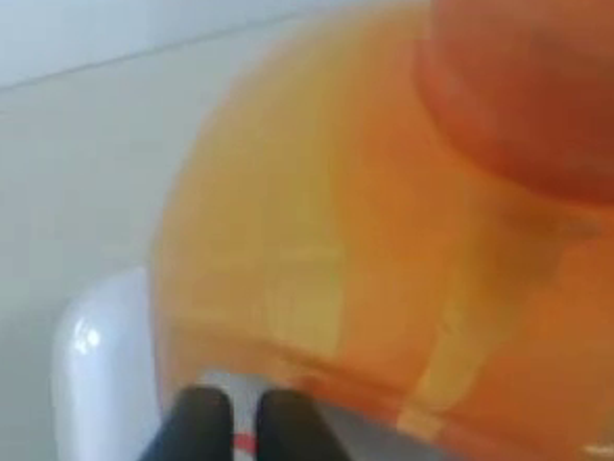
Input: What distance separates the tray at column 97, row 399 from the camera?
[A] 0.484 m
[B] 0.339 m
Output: [B] 0.339 m
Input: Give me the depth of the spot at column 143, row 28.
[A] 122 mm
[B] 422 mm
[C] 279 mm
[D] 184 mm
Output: [B] 422 mm
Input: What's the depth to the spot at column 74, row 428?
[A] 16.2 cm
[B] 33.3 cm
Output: [B] 33.3 cm
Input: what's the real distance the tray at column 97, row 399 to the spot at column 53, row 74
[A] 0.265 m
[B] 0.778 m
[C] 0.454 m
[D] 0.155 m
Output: [D] 0.155 m
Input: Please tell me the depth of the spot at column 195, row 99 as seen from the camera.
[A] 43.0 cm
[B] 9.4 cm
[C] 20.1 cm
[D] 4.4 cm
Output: [A] 43.0 cm
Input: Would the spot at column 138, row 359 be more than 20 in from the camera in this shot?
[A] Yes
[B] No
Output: [B] No
